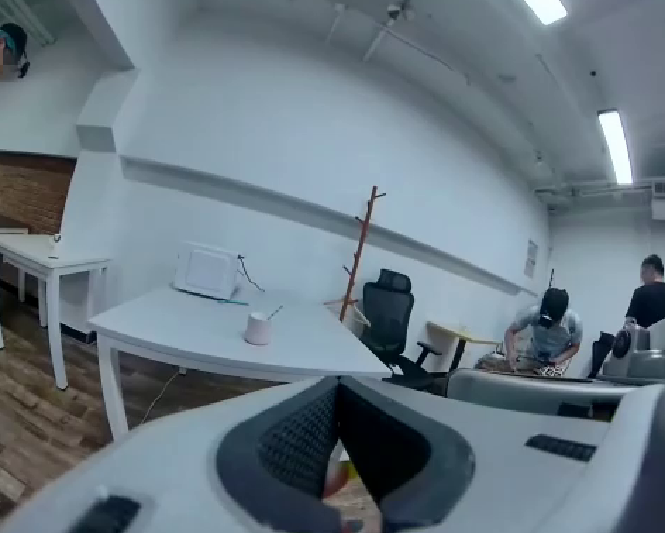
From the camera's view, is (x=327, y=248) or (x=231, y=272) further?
(x=327, y=248)

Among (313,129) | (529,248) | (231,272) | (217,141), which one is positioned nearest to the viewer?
(231,272)

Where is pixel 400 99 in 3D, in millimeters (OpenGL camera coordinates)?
(651, 1625, -1713)

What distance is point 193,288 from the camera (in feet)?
3.123

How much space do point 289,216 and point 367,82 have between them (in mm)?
1455

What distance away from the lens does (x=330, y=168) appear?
1.575 metres

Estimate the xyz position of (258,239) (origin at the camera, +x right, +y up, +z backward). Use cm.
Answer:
(-56.6, 21.3, -157.9)

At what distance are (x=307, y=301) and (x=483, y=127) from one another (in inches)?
109.91

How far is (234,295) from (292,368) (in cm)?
76.9

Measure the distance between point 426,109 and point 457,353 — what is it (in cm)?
256.2

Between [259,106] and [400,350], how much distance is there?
89.92 inches

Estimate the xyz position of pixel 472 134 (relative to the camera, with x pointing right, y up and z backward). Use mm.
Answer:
(1637, 1571, -2013)

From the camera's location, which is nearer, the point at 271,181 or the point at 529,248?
the point at 271,181

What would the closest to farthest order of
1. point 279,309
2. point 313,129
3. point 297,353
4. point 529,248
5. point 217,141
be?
point 297,353 < point 279,309 < point 217,141 < point 313,129 < point 529,248

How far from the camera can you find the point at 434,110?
1834 mm

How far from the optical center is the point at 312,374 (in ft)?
1.979

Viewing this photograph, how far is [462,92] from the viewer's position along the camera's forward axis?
163.1cm

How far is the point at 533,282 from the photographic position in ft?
8.563

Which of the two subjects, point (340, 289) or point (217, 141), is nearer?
point (217, 141)

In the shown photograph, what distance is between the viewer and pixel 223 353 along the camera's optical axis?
21.38 inches

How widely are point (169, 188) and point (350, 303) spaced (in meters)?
1.644

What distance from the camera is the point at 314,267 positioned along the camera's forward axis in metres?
1.718

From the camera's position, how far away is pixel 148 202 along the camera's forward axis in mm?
1309
